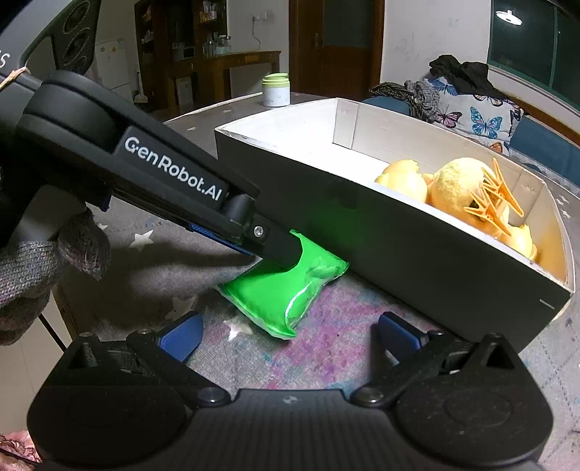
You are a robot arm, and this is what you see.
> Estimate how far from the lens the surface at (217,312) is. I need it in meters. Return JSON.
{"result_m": 0.163}
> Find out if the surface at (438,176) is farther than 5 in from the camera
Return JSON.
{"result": true}
